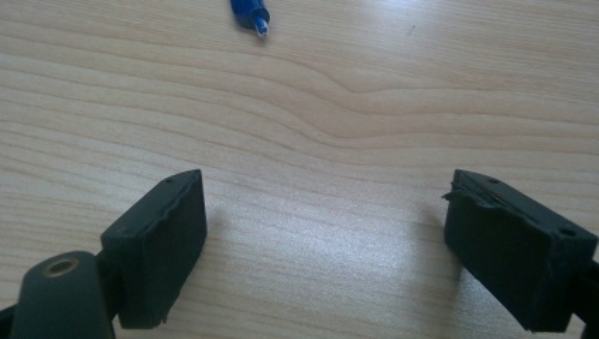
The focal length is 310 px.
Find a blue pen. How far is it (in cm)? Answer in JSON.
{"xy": [256, 17], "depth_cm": 14.7}
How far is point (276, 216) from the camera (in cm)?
10.8
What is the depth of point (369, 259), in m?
0.10
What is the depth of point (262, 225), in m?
0.11
